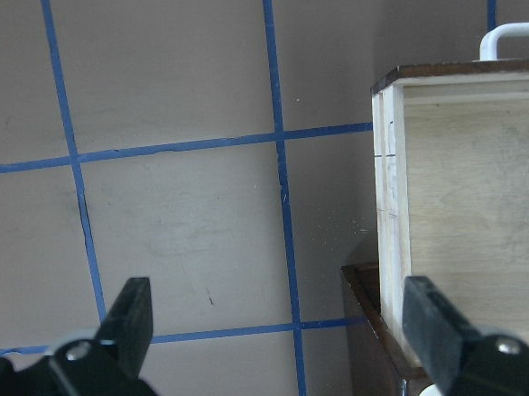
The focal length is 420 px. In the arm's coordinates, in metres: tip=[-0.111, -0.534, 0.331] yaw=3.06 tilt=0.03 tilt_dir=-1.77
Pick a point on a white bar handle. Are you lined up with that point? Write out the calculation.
White bar handle: at (512, 30)
Spot straight below the gripper: (262, 163)
Error right in the image ~ 0.196 m
Error up in the image ~ 0.120 m
Image right, in the arm's axes = (cos(yaw), sin(yaw)) = (cos(3.06), sin(3.06)) = (-0.997, 0.082)
Image up, in the arm's axes = (-sin(yaw), cos(yaw)) = (-0.082, -0.997)
Move = error right * image right + error up * image up = 0.196 * (-0.997, 0.082) + 0.120 * (-0.082, -0.997) = (-0.205, -0.104) m
Target = tip + move = (-0.111, -0.534) + (-0.205, -0.104) = (-0.316, -0.638) m
Length of the move = sqrt((-0.205)**2 + (-0.104)**2) = 0.230 m
Lined up (within 0.02 m)? 0.230 >= 0.02, so no
